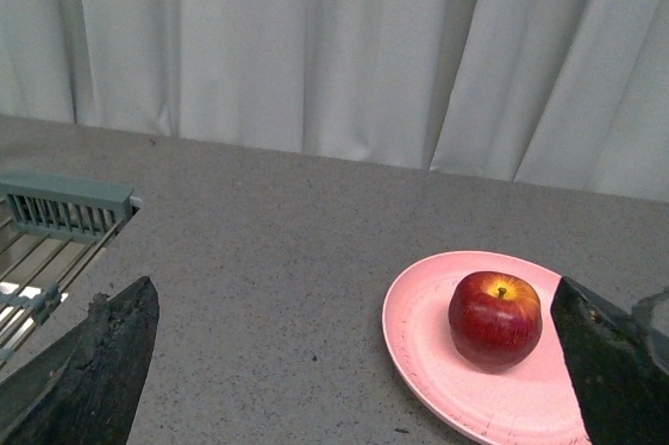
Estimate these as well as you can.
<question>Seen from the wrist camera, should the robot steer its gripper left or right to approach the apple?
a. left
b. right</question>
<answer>b. right</answer>
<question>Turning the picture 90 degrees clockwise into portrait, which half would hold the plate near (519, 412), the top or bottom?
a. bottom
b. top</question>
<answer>a. bottom</answer>
